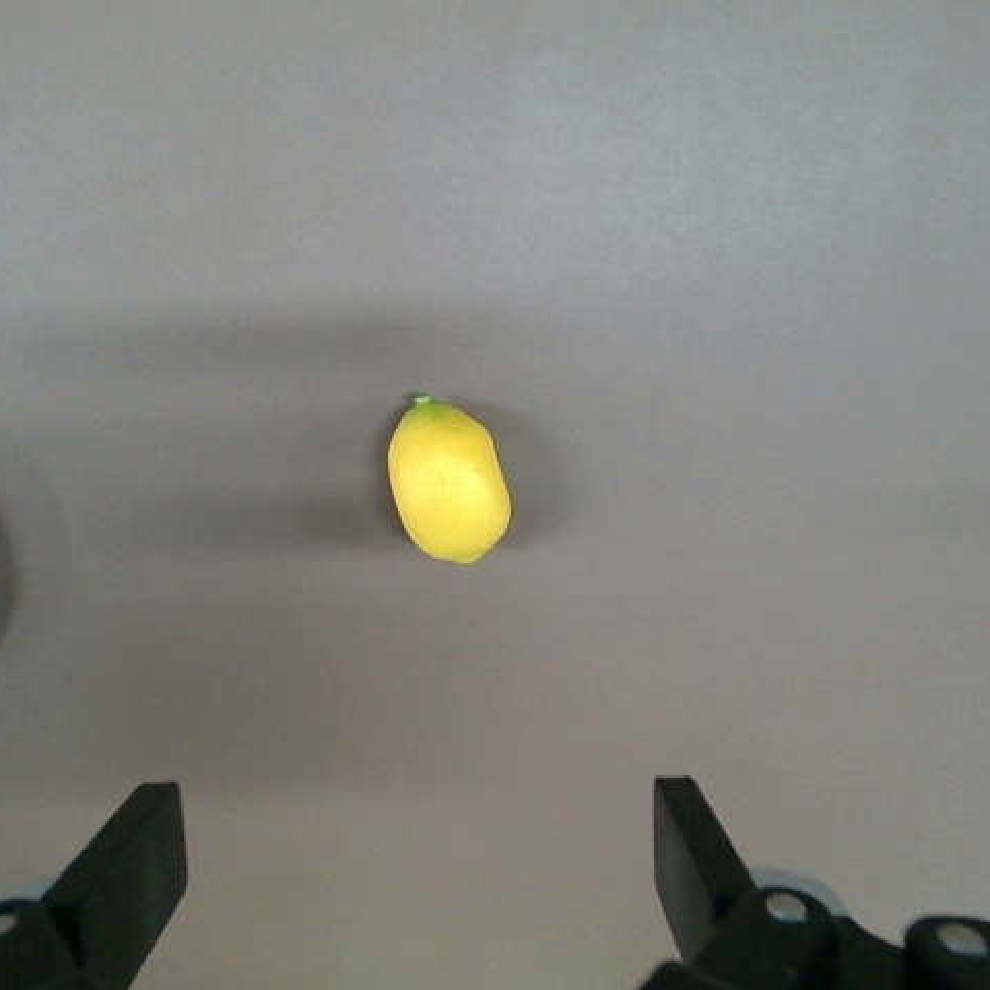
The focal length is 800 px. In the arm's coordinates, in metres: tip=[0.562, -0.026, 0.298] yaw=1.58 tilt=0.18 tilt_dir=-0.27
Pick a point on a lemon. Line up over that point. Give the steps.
Lemon: at (448, 479)
Spot straight below the gripper: (470, 474)
Offset right in the picture: about -0.011 m
Offset up in the picture: about -0.002 m
Picture right, in the arm's axes = (cos(yaw), sin(yaw)) = (cos(1.58), sin(1.58)) = (-0.009, 1.000)
Picture up, in the arm's axes = (-sin(yaw), cos(yaw)) = (-1.000, -0.009)
Move = offset right * picture right + offset up * picture up = -0.011 * (-0.009, 1.000) + (-0.002) * (-1.000, -0.009) = (0.002, -0.011) m
Goal = tip + move = (0.562, -0.026) + (0.002, -0.011) = (0.564, -0.037) m
Length of the move = sqrt(0.002^2 + (-0.011)^2) = 0.011 m
Lined up already (within 0.02 m)? 0.011 < 0.02, so yes
